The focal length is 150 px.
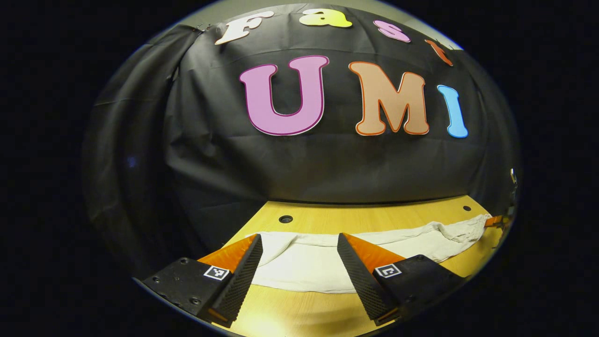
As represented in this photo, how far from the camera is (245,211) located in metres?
0.630

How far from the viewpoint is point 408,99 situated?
1.189 feet

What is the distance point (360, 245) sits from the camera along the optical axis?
110 millimetres

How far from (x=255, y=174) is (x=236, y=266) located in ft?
1.723

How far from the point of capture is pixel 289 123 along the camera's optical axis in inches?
18.71

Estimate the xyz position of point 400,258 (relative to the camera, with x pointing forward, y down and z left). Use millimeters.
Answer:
(75, 77, -78)

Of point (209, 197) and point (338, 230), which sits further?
point (209, 197)

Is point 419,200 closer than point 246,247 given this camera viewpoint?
No

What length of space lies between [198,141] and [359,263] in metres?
0.669

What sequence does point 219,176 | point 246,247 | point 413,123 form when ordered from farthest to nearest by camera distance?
point 219,176 → point 413,123 → point 246,247

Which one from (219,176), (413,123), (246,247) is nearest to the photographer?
(246,247)

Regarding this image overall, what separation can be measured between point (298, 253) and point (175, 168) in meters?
0.634

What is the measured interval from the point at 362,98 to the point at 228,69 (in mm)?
515

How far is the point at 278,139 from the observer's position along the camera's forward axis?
511mm

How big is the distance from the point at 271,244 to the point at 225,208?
34.2cm

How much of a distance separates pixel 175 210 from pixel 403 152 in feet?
3.358

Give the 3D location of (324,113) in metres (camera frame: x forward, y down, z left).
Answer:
(0.442, -0.208, -0.081)

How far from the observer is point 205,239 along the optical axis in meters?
0.613

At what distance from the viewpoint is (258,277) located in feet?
0.874

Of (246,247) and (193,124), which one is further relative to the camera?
(193,124)

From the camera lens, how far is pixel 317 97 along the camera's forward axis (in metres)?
0.416

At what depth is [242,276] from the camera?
2.90 inches

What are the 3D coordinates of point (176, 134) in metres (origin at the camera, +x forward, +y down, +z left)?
(0.475, -0.181, 0.536)
